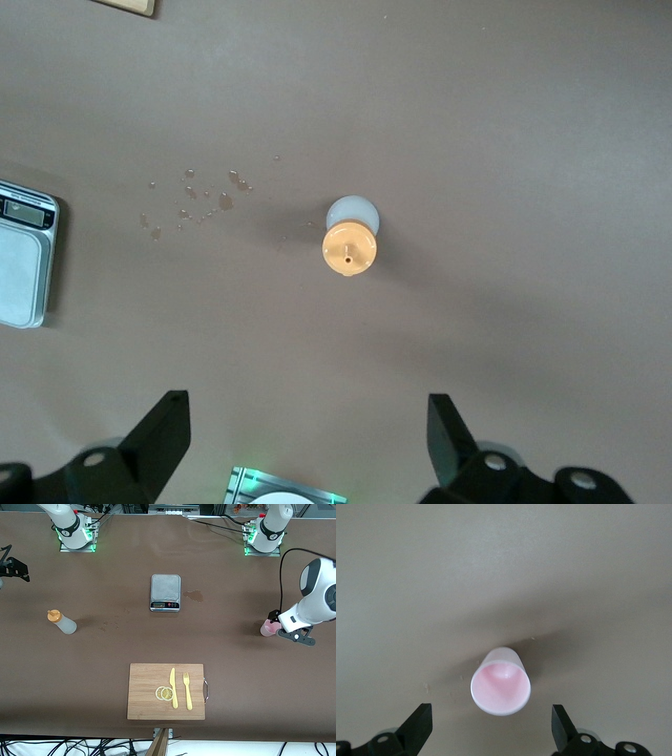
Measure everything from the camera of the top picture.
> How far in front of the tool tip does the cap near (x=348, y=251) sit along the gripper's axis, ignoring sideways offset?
0.235 meters or so.
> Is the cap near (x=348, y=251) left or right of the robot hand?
Right, as far as I can tell.
